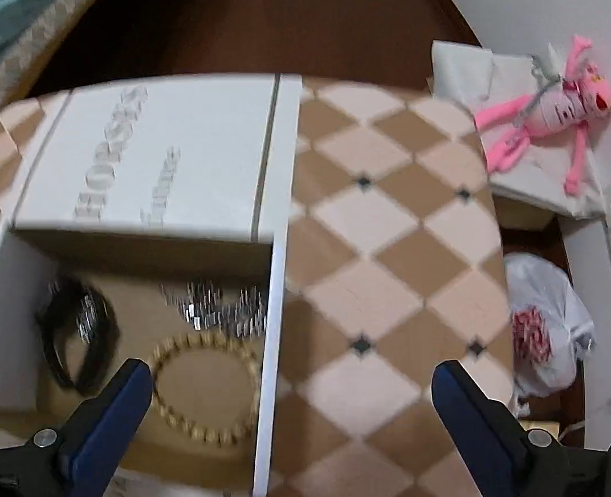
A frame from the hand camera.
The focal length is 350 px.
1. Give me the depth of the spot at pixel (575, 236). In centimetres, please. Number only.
62.0
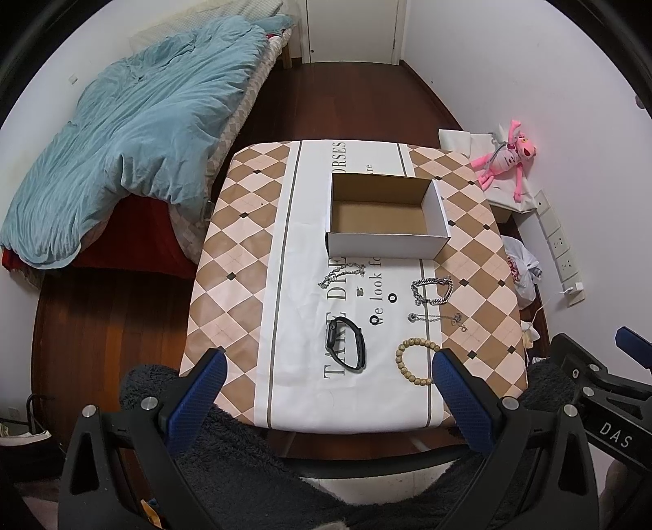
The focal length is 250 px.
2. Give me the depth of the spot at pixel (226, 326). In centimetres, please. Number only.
35.3
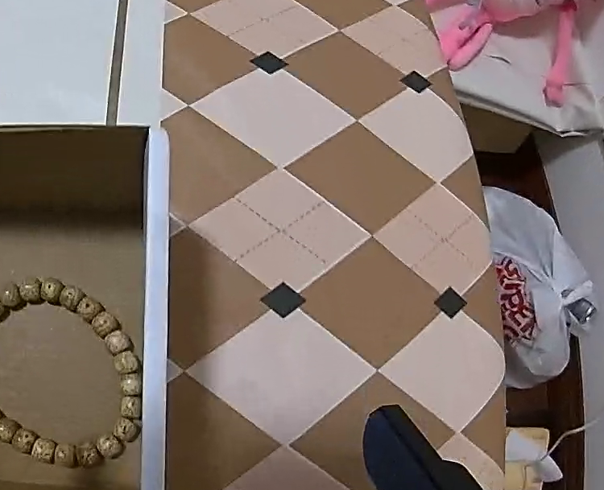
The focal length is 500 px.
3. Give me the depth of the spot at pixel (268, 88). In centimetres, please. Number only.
23.6
